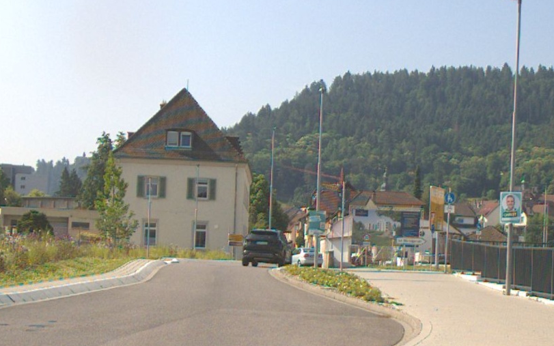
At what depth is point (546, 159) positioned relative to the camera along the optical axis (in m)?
7.77

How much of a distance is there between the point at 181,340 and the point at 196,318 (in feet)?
10.1

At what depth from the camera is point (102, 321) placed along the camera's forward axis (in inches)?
671

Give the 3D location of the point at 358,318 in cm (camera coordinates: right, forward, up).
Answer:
(152, 2032, -257)

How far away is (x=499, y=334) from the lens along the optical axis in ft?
54.3

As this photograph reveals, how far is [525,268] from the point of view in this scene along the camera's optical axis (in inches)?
1200

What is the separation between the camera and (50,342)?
562 inches

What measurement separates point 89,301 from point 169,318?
286 cm

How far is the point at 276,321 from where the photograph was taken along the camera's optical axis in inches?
725

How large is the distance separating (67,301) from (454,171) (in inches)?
1057

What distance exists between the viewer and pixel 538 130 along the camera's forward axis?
7853 mm

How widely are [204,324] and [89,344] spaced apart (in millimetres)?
3222

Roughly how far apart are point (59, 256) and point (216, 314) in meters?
16.5

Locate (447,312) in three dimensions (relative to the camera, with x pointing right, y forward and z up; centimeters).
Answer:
(328, 2110, -257)

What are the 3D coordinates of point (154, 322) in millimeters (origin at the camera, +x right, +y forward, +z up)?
(-1934, 17313, -2240)

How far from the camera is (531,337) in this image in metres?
16.0

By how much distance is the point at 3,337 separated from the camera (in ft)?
47.4
